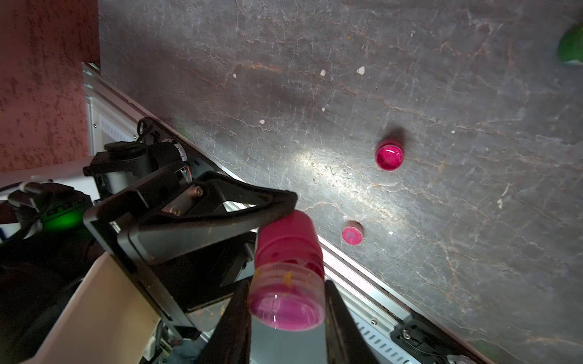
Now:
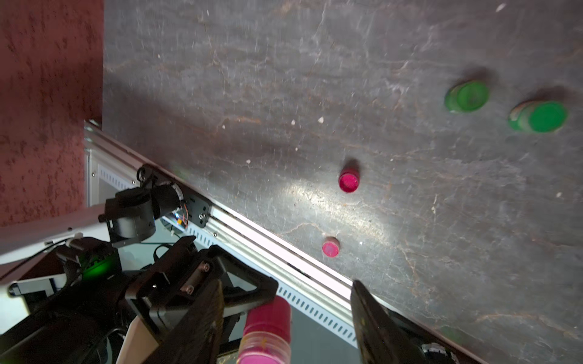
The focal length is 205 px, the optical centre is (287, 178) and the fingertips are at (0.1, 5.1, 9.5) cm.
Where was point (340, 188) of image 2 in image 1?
[376, 164]
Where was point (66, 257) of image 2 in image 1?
[19, 202]
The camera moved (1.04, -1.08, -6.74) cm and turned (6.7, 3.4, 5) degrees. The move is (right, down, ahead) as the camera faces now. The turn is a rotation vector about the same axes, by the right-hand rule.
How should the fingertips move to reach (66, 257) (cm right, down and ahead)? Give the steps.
In image 1: (19, 202)
Lens distortion: small
With the camera's turn undone = (19, 202) rotated by (-6.7, -3.4, -5) degrees = (-21, 257)
Disparity in x = -21 - 66 = -87 px
Pixels from centre = -21 - 287 = -308 px
Depth = (focal length * move right - pixels from centre * move ahead) / disparity = (205 * 1.04 - (-308) * (-6.74)) / (-87) = (213.2 - 2075.92) / (-87) = -1862.72 / (-87) = 21.4 cm
Right of the camera ≈ -23.2 cm
Down from the camera ≈ 7.8 cm
From the fingertips = (right, down, depth) - fingertips = (-23.2, 7.8, 21.4) - (0.1, 5.1, 9.5) = (-23.3, 2.7, 11.9) cm
Between the fingers? no
